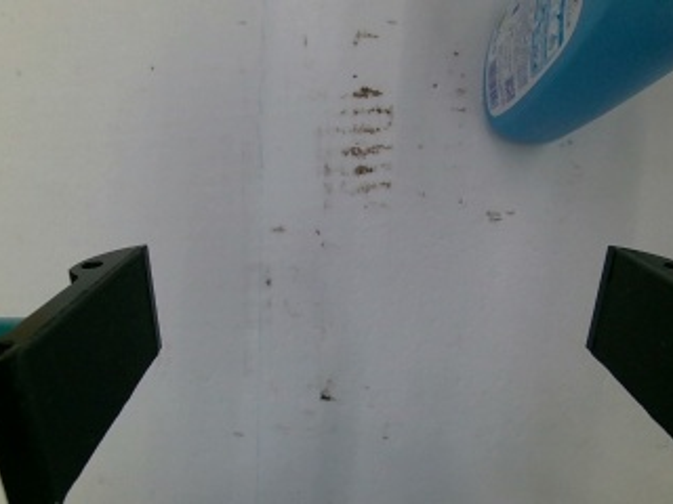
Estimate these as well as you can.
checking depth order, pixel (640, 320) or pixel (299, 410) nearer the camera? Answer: Pixel (640, 320).
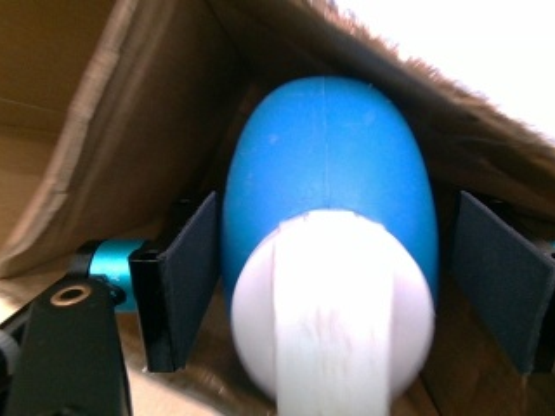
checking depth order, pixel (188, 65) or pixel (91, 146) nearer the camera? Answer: Pixel (91, 146).
